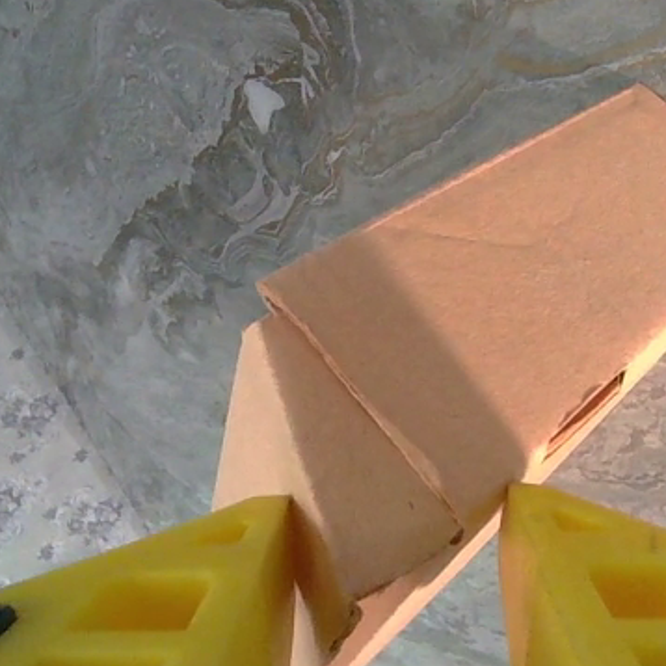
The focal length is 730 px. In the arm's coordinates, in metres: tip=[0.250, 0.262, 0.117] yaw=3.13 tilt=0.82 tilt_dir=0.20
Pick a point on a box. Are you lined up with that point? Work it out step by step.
Box: pixel (521, 289)
Where the gripper would land, going straight down: (401, 527)
Gap right in the image ≈ -0.007 m, after correcting for the viewing angle (in raw pixels, the point is right of the landing spot)
Gap up in the image ≈ 0.017 m
Image right, in the arm's axes = (cos(yaw), sin(yaw)) = (cos(3.13), sin(3.13)) = (-1.000, 0.012)
Image up, in the arm's axes = (-sin(yaw), cos(yaw)) = (-0.012, -1.000)
Move = gap right × image right + gap up × image up = -0.007 × (-1.000, 0.012) + 0.017 × (-0.012, -1.000) = (0.007, -0.017) m
Goal = tip + move = (0.250, 0.262) + (0.007, -0.017) = (0.257, 0.245) m
Distance to move = √(0.007² + (-0.017)²) = 0.018 m
Lined up (within 0.02 m)? 0.018 < 0.02, so yes
